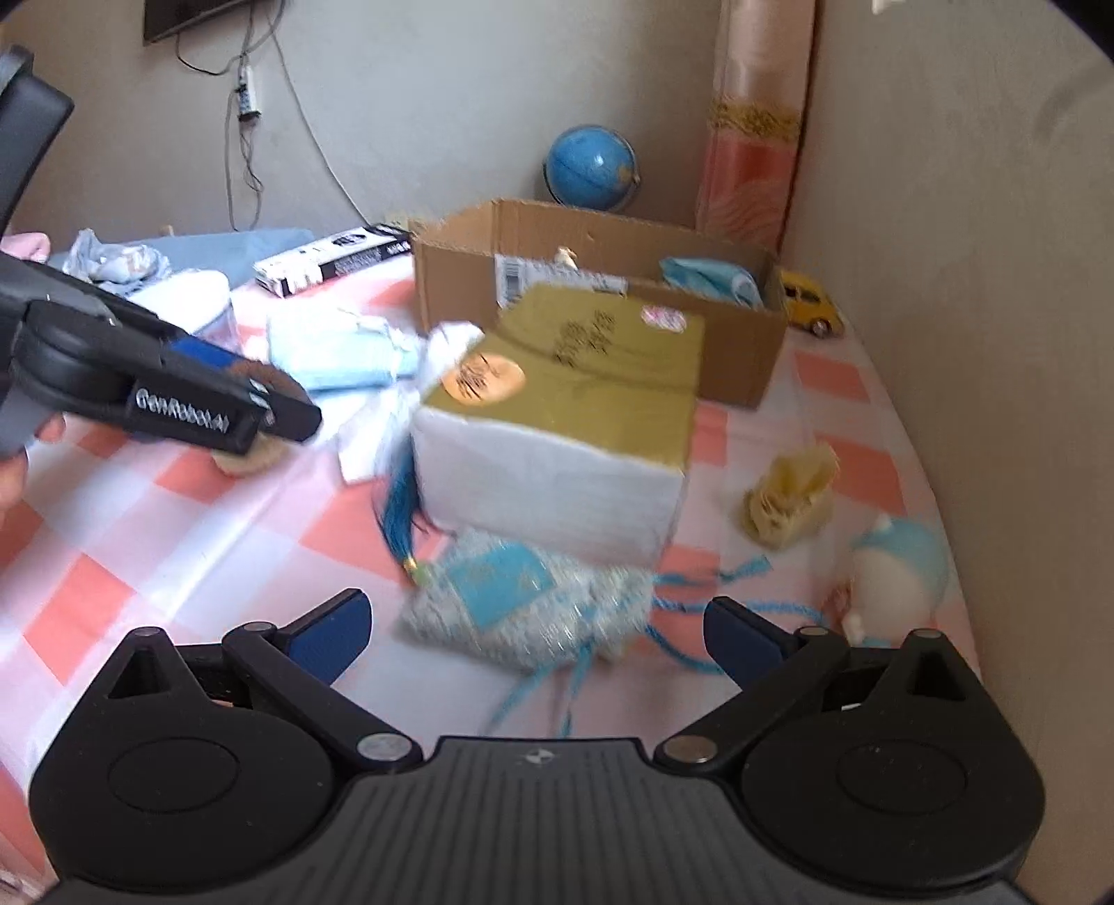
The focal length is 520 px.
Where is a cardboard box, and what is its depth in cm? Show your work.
Pixel: (555, 441)
Edges: (432, 390), (689, 446)
Size in pixels = √((689 − 432)² + (446 − 390)²) = 263 px
True size ≈ 9.0 cm
Depth = focal length × true size / size in pixels = 520 × 9.0 / 263 = 17.8 cm
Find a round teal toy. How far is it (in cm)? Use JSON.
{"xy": [590, 168], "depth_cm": 93.9}
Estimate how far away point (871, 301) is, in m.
0.387
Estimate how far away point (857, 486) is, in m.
0.243
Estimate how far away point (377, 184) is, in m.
1.245
